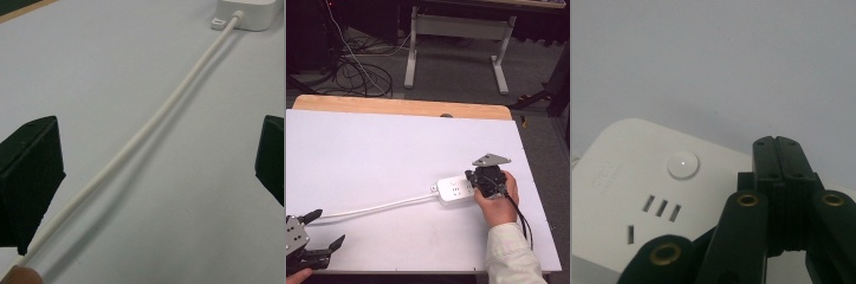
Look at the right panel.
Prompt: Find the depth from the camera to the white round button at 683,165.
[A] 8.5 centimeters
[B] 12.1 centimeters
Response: [B] 12.1 centimeters

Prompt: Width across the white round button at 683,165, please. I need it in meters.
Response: 0.014 meters

